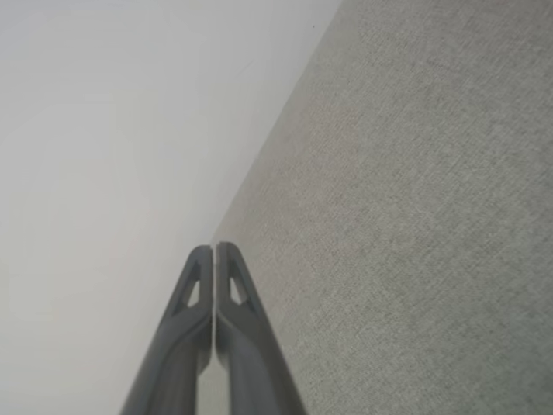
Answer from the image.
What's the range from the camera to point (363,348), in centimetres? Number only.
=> 20.3
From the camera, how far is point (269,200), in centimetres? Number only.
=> 34.8
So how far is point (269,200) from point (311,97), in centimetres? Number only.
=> 9.9
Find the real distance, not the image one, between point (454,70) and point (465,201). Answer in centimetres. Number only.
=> 7.4
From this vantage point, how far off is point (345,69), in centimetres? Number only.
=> 30.6
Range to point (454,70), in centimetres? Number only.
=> 20.8
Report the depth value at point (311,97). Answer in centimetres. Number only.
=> 34.4
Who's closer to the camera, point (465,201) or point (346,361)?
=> point (465,201)
